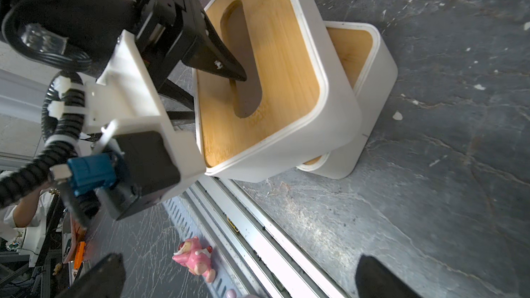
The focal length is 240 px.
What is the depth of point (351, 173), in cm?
23.0
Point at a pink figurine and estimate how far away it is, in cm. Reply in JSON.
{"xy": [190, 256], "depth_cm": 31.6}
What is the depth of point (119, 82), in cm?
14.8
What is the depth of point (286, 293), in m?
0.252
